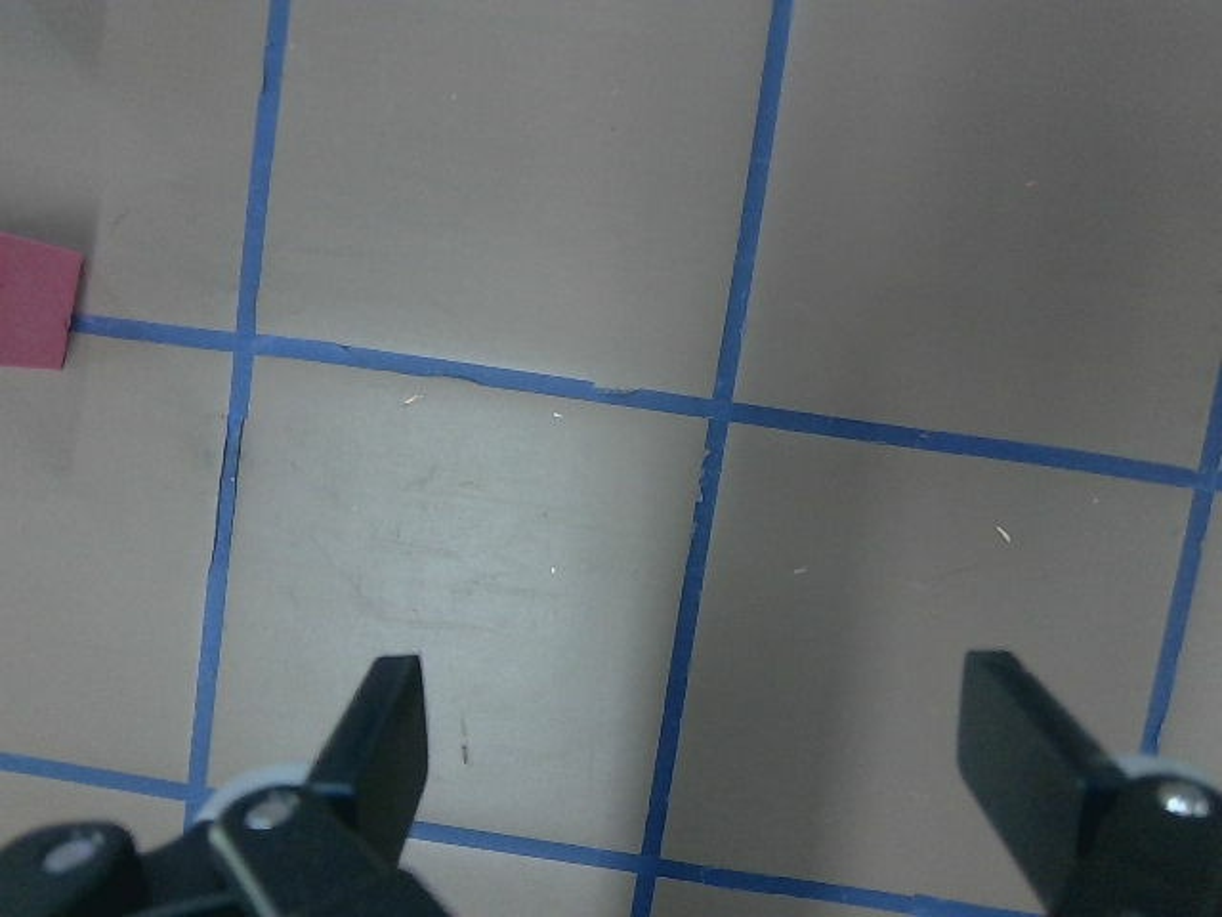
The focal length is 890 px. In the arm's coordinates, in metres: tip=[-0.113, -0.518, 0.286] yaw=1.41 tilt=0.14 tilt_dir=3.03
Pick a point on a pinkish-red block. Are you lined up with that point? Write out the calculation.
Pinkish-red block: pixel (41, 276)
Going straight down, the gripper lands at: (667, 497)
Offset right in the picture ≈ -0.293 m
Offset up in the picture ≈ 0.109 m
Picture right, in the arm's axes = (cos(yaw), sin(yaw)) = (cos(1.41), sin(1.41)) = (0.160, 0.987)
Picture up, in the arm's axes = (-sin(yaw), cos(yaw)) = (-0.987, 0.160)
Move = offset right · picture right + offset up · picture up = -0.293 · (0.160, 0.987) + 0.109 · (-0.987, 0.160) = (-0.154, -0.272) m
Goal = tip + move = (-0.113, -0.518) + (-0.154, -0.272) = (-0.267, -0.790) m
Length of the move = √((-0.154)² + (-0.272)²) = 0.313 m
Lined up (within 0.02 m)? 0.313 ≥ 0.02, so no
